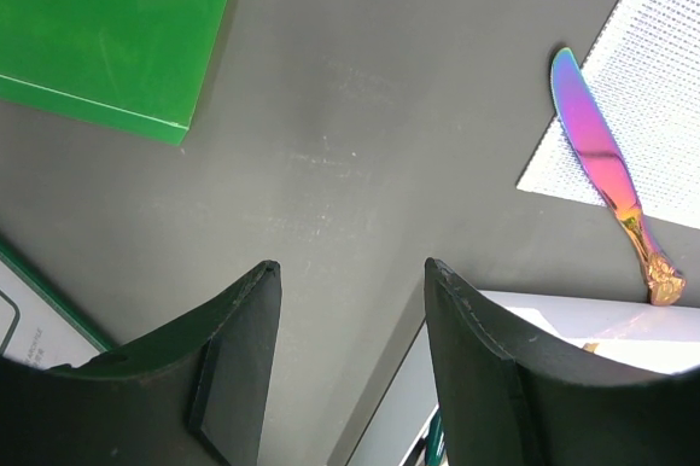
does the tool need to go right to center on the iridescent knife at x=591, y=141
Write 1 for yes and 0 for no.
1

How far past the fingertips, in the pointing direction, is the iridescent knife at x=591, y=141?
3.4 inches

